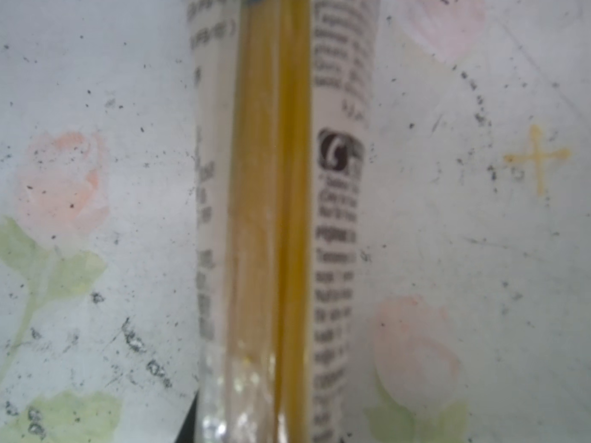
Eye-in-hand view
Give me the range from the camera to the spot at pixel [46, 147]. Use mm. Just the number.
108

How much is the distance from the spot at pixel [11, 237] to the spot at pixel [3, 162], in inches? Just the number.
1.2

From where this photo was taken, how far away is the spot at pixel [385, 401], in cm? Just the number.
11.6

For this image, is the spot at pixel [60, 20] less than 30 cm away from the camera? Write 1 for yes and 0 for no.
1

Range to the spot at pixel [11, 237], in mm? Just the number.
104

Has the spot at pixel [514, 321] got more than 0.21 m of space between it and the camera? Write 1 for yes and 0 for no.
0

